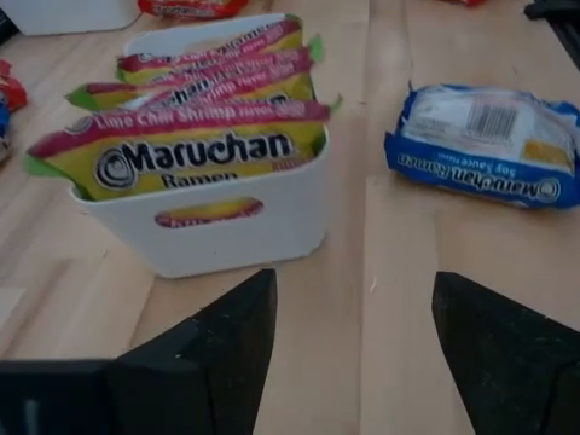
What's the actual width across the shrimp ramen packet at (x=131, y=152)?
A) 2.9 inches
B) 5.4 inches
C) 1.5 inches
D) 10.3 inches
C
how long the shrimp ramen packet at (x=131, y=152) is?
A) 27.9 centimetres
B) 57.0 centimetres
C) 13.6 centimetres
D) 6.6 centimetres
C
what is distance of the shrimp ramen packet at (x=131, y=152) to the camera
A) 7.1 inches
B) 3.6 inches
A
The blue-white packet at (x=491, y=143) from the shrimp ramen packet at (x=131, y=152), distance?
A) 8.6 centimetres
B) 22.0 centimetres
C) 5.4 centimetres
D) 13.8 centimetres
B
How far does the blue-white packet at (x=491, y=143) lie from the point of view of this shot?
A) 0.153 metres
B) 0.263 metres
B
